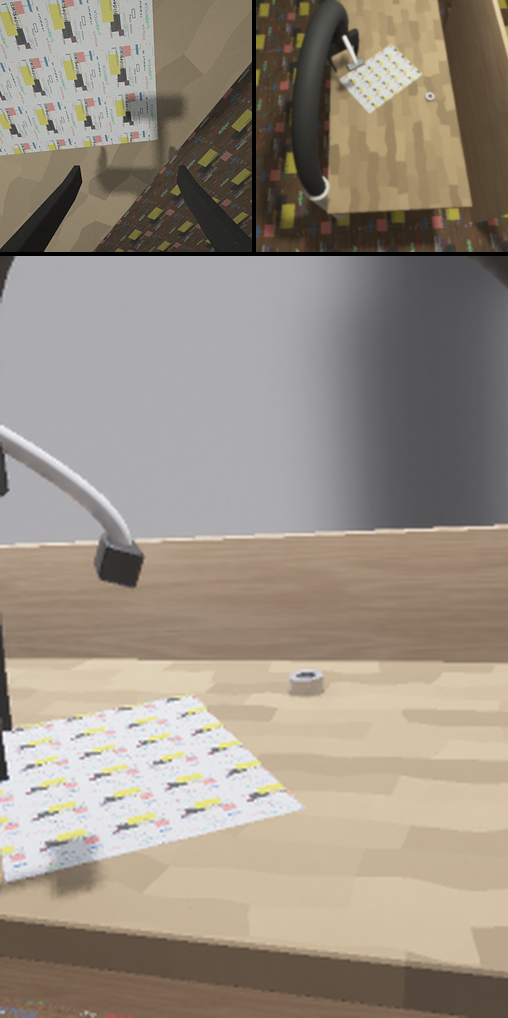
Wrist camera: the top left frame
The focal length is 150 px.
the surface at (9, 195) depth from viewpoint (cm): 24.3
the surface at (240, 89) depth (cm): 86.4
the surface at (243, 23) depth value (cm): 15.1
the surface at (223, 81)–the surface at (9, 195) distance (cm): 35.3
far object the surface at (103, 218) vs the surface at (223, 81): surface at (103, 218)
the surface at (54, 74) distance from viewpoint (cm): 17.1
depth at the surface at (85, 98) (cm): 18.1
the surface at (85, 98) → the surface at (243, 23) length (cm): 18.5
